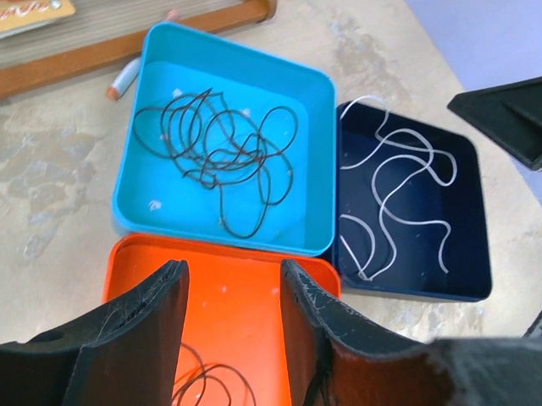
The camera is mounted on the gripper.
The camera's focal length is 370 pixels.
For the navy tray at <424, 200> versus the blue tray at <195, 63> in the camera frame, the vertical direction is down.
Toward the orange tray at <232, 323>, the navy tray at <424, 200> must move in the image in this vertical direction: down.
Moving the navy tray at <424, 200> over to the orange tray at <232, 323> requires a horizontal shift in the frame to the left.
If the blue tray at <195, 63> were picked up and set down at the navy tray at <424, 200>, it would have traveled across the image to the right.
